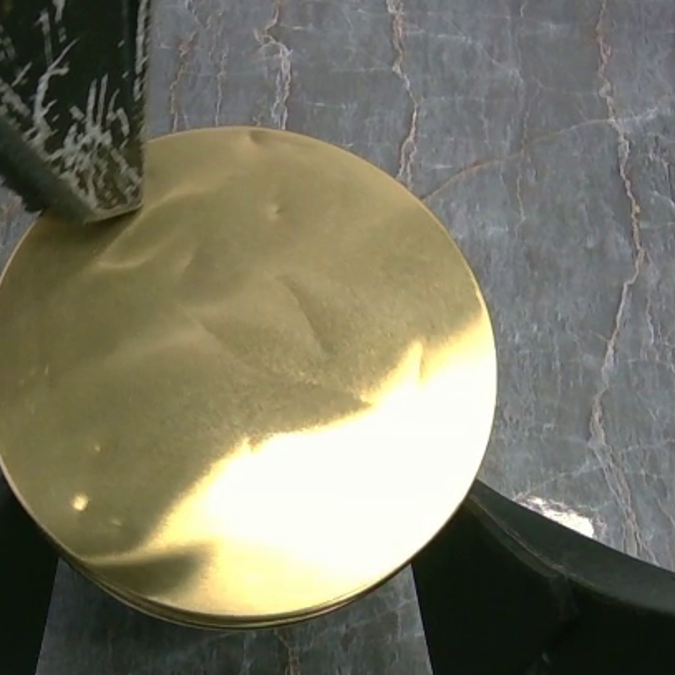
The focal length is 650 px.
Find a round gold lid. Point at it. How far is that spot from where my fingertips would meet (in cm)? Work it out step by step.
Where the fingertips would meet: at (236, 465), depth ≈ 14.9 cm
Round gold lid: at (239, 373), depth ≈ 10.0 cm
Forward = object depth − fingertip depth = 10.0 − 14.9 = -4.9 cm
Right of the fingertips ≈ 0.1 cm
Down from the fingertips ≈ -2.0 cm
Distance = √(forward² + right² + down²) = √((-4.9)² + 0.1² + (-2.0)²) = 5.3 cm
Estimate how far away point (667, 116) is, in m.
0.205
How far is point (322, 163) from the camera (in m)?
0.112
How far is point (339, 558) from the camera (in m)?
0.094
